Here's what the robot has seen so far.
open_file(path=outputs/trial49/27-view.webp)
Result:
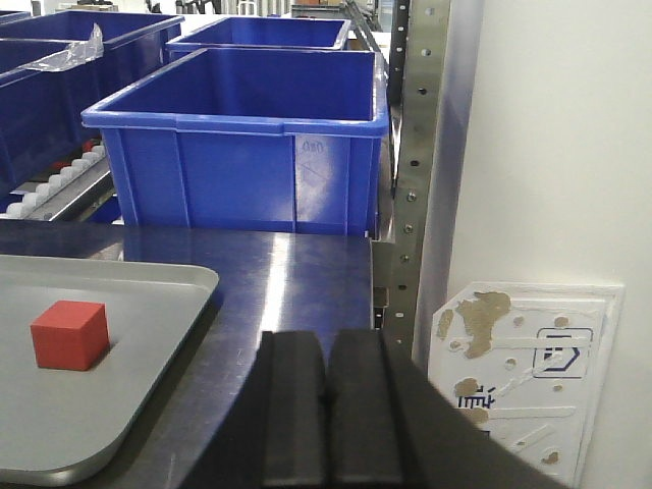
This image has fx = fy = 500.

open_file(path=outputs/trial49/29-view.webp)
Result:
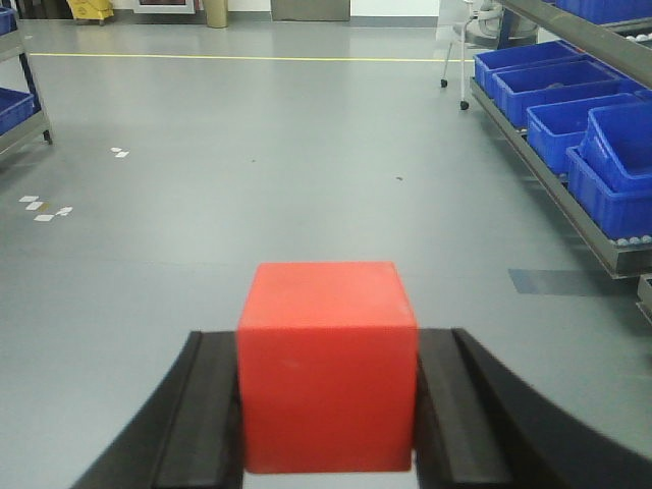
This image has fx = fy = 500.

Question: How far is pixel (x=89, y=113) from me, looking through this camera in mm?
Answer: 2978

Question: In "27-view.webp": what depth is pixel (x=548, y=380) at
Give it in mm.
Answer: 891

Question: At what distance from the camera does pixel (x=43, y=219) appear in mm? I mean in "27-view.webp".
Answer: 641

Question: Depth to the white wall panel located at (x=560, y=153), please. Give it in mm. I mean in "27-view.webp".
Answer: 769

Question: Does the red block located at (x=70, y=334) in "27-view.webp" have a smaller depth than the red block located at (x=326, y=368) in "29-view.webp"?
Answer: no

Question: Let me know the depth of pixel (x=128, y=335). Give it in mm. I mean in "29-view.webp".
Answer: 1445

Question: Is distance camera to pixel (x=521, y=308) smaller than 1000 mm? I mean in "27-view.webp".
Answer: yes

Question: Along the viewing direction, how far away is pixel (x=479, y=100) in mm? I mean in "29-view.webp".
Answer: 2657

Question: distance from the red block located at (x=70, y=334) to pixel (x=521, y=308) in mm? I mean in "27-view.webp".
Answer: 715

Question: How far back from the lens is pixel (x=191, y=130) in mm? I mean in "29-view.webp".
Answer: 2754

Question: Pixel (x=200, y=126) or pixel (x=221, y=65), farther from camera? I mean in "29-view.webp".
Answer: pixel (x=221, y=65)

